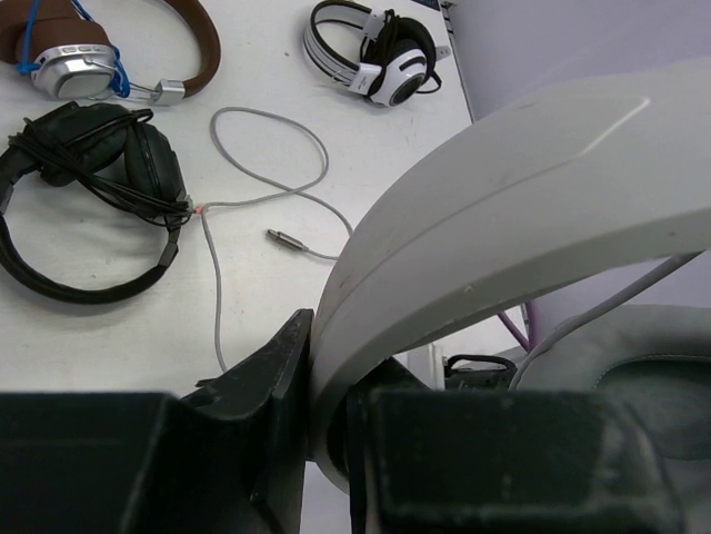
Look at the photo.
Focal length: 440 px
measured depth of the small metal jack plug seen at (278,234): 52.8cm
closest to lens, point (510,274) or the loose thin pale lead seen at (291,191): point (510,274)
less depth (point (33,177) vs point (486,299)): point (486,299)
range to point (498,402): 3.4cm
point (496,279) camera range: 6.4cm
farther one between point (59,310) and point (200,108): point (200,108)
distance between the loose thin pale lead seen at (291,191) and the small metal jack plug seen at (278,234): 6.6cm
